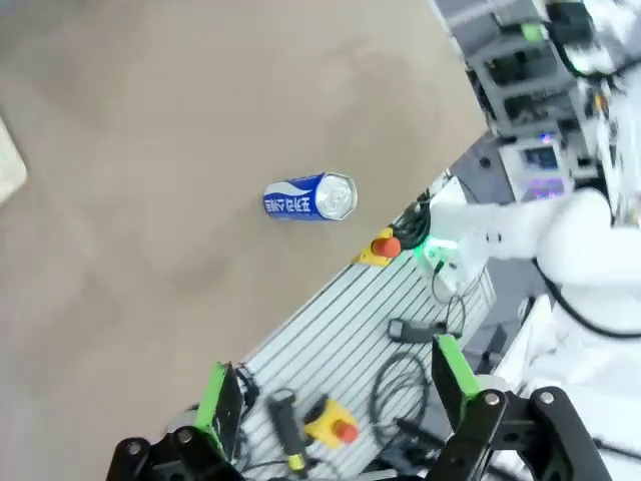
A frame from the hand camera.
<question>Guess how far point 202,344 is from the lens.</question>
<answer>43.6 cm</answer>
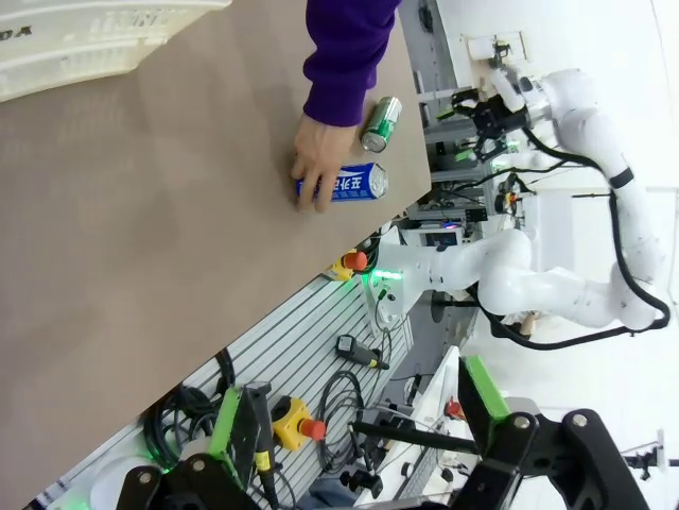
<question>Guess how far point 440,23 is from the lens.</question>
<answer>351.4 cm</answer>
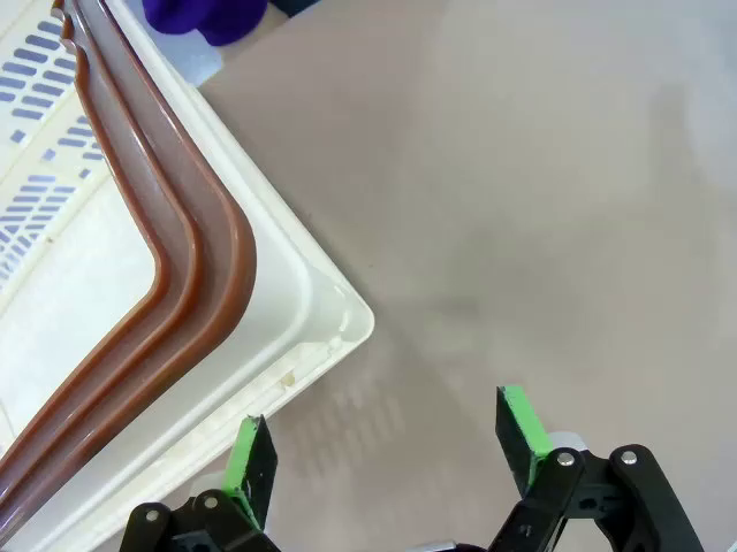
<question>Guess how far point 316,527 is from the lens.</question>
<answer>25.5 cm</answer>
